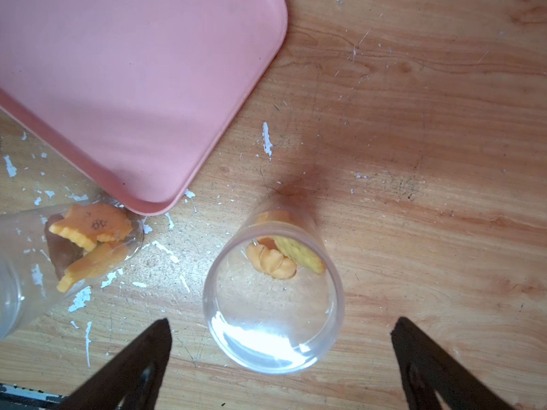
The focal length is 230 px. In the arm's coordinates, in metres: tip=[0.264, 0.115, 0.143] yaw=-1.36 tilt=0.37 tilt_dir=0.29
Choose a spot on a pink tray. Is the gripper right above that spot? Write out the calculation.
Pink tray: at (128, 80)
Spot straight below the gripper: (287, 241)
Error right in the picture ≈ -0.146 m
Error up in the picture ≈ 0.139 m
Picture right, in the arm's axes = (cos(yaw), sin(yaw)) = (cos(-1.36), sin(-1.36)) = (0.209, -0.978)
Picture up, in the arm's axes = (-sin(yaw), cos(yaw)) = (0.978, 0.209)
Move = error right × picture right + error up × picture up = -0.146 × (0.209, -0.978) + 0.139 × (0.978, 0.209) = (0.105, 0.172) m
Target = tip + move = (0.264, 0.115) + (0.105, 0.172) = (0.369, 0.287) m
Length of the move = √(0.105² + 0.172²) = 0.202 m
Lined up (within 0.02 m)? 0.202 ≥ 0.02, so no
